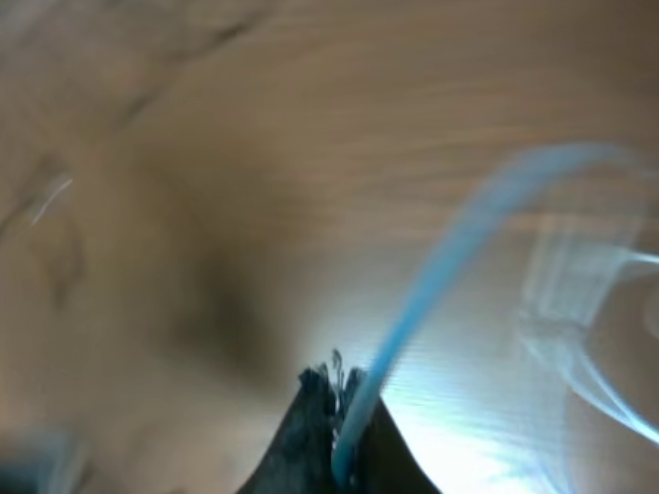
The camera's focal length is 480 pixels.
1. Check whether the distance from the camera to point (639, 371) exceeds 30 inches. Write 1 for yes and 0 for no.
0
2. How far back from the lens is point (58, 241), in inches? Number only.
20.0
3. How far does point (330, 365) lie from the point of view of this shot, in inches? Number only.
16.7
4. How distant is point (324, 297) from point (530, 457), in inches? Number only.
8.2
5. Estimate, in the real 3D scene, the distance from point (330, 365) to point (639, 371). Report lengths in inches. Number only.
9.4
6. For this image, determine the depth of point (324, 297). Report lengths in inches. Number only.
16.6
